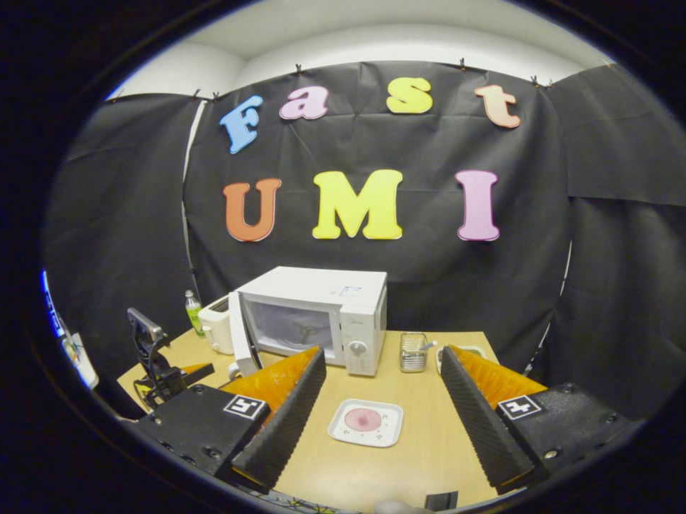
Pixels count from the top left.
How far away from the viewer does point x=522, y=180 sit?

around 64.0 cm

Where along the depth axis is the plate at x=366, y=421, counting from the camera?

around 38.7 cm

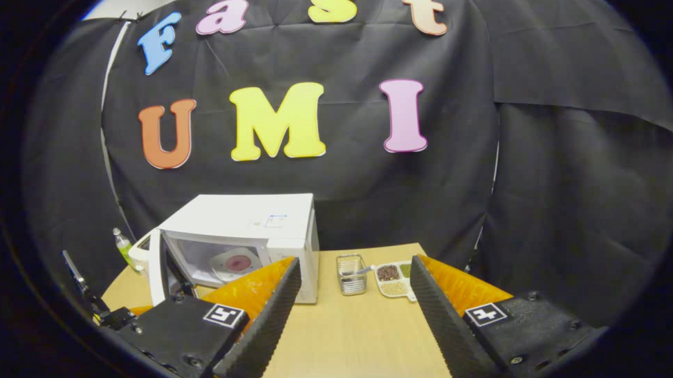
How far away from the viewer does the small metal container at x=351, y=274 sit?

around 60.7 cm

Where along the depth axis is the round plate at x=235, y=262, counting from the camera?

around 60.4 cm

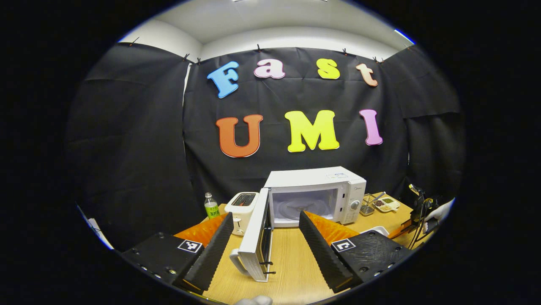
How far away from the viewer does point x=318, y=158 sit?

around 84.8 cm

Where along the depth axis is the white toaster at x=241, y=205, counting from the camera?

around 50.3 cm

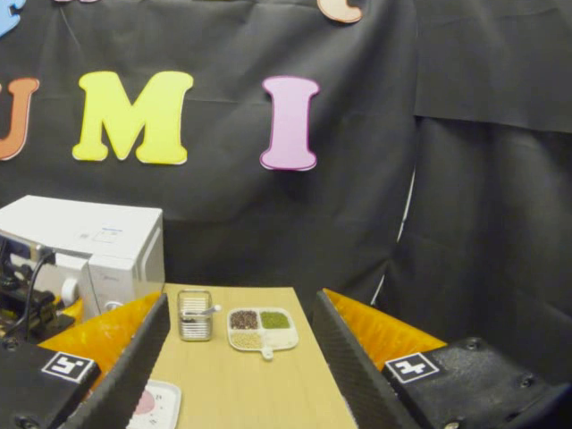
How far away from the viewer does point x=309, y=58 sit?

around 73.7 cm

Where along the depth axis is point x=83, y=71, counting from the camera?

around 58.9 cm

